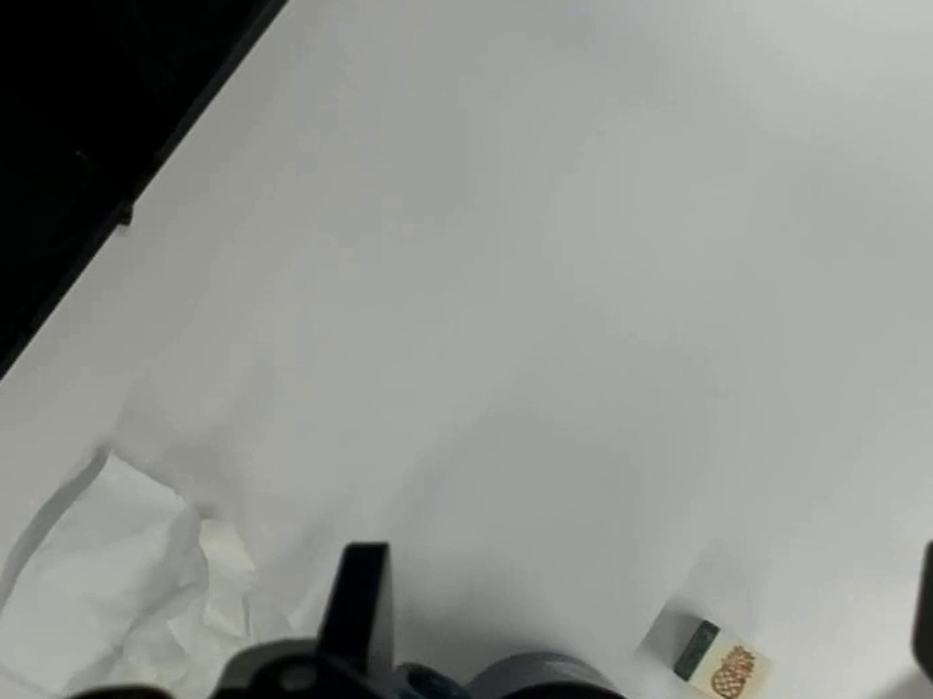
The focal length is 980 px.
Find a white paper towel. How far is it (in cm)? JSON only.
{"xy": [124, 611], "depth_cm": 46.6}
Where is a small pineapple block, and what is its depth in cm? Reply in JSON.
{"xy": [720, 664], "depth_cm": 46.8}
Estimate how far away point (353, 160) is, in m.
0.484
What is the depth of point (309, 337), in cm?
48.2
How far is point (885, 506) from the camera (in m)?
0.484
